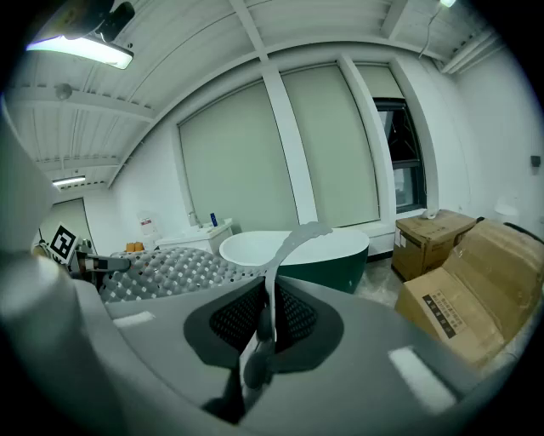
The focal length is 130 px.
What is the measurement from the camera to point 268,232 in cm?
139.2

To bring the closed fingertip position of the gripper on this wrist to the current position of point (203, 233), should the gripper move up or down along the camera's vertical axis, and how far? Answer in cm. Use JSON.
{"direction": "down", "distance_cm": 14.4}

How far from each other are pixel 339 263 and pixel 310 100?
65.05 inches

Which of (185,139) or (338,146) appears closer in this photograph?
(338,146)

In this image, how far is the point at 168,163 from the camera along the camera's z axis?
1588 millimetres

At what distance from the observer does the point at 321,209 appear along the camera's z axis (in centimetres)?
139.4

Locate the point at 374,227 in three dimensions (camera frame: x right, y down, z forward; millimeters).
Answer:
(1105, 146, 1166)

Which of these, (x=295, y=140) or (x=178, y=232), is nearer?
(x=295, y=140)

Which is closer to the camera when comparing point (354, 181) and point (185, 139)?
point (354, 181)

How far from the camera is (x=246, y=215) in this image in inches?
64.06

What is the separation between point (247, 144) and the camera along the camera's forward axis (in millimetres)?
1423

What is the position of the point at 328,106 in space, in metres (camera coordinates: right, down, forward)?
(0.627, -1.192, 1.110)

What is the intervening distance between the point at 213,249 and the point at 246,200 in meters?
0.714

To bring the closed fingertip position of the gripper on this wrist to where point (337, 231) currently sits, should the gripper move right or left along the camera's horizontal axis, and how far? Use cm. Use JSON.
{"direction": "right", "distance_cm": 64.6}

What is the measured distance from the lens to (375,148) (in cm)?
103.8

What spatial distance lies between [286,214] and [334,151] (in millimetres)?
887

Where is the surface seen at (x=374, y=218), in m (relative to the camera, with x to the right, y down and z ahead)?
(1.199, 0.049, 1.270)

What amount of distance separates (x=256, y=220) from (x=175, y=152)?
64.09 inches

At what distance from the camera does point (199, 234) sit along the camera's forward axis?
3.939ft

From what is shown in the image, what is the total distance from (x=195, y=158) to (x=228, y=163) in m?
0.586

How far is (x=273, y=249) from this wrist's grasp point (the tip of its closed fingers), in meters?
1.272

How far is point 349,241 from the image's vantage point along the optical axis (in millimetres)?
1087

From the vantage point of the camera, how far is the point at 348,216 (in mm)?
1339

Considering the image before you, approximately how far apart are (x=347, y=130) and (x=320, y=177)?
0.617 m

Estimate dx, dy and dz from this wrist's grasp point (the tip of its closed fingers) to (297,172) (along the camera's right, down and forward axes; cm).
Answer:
(26.0, -47.6, 114.4)
